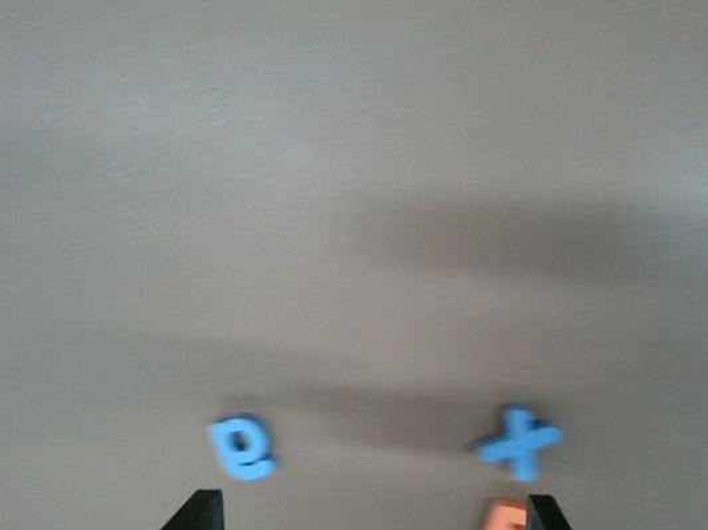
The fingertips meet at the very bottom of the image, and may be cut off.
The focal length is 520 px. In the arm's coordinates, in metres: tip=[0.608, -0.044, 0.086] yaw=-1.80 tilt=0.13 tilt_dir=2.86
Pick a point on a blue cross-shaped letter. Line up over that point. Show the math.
Blue cross-shaped letter: pixel (521, 441)
Where the gripper would land: (388, 410)
Gap right in the picture: about 0.064 m
Gap up in the picture: about -0.014 m
Picture right, in the arm's axes = (cos(yaw), sin(yaw)) = (cos(-1.80), sin(-1.80)) = (-0.227, -0.974)
Picture up, in the arm's axes = (-sin(yaw), cos(yaw)) = (0.974, -0.227)
Move = gap right * picture right + gap up * picture up = 0.064 * (-0.227, -0.974) + (-0.014) * (0.974, -0.227) = (-0.028, -0.059) m
New position = tip + move = (0.608, -0.044) + (-0.028, -0.059) = (0.580, -0.103) m
Distance to move = sqrt((-0.028)^2 + (-0.059)^2) = 0.065 m
Lined up to begin with (within 0.02 m)? 0.065 >= 0.02, so no
